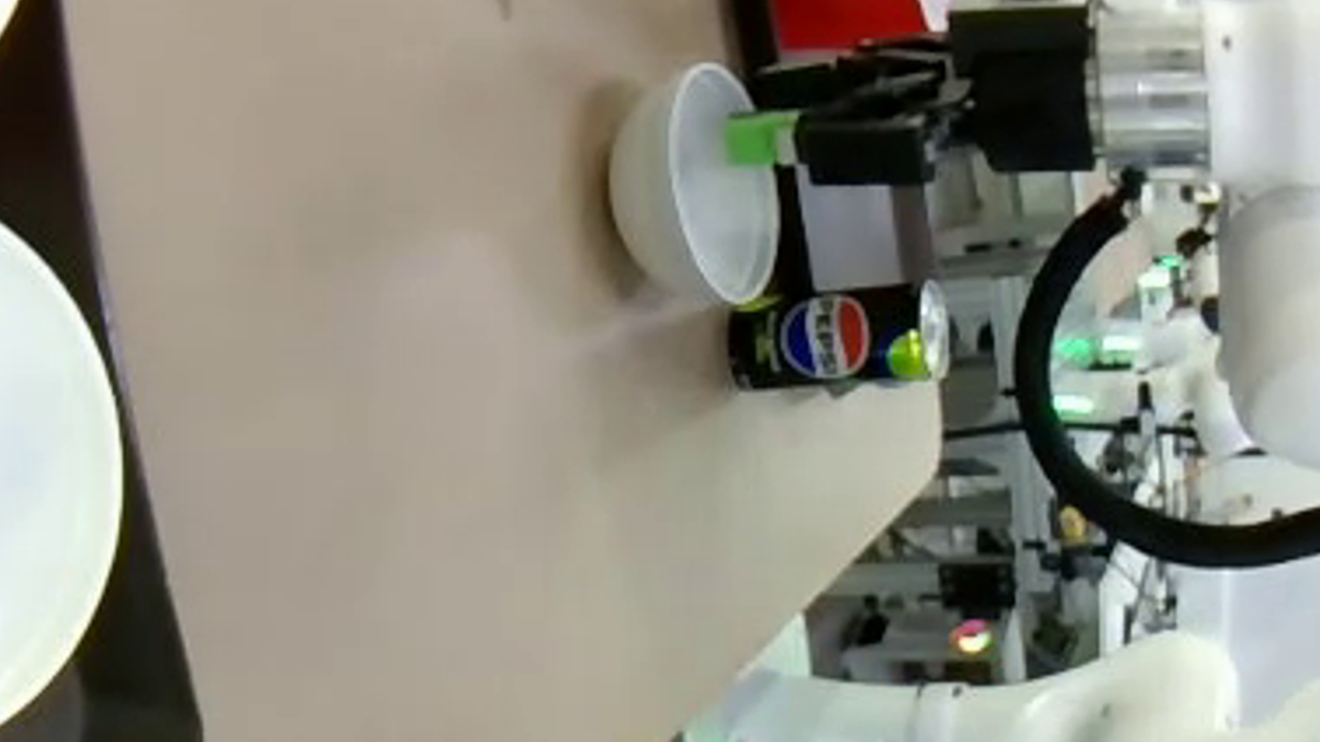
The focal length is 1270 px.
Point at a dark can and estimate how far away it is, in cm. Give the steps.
Pixel: (880, 334)
Edge pixels: (729, 340), (946, 329)
Size in the image = √((946 - 729)² + (340 - 329)²) = 217 px
Physical size ≈ 12.0 cm
Distance = focal length · physical size / size in the image = 1270 · 12.0 / 217 = 70.2 cm
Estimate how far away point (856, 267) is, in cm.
85.8
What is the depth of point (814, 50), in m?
0.722
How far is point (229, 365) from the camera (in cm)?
37.5
